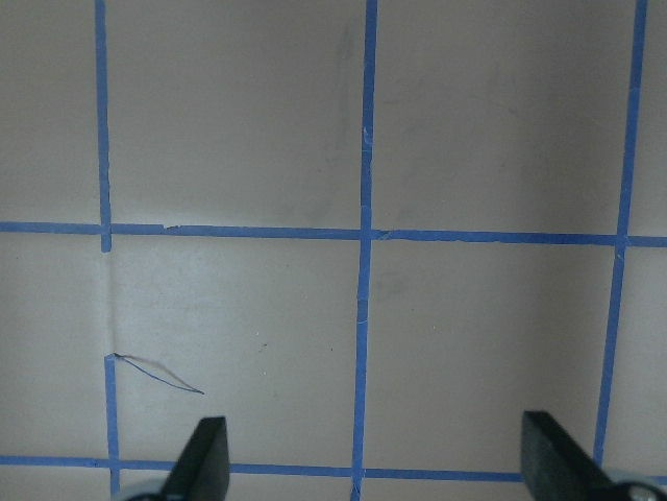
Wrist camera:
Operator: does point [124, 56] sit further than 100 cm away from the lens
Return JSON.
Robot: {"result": false}
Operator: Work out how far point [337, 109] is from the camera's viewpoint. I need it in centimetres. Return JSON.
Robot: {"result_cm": 44.0}
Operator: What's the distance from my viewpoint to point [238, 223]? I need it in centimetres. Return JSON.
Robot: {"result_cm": 45.5}
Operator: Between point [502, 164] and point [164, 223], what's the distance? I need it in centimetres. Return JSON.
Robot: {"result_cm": 31.9}
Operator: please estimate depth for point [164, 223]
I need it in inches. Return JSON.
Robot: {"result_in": 18.0}
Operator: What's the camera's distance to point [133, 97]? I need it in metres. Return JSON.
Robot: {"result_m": 0.441}
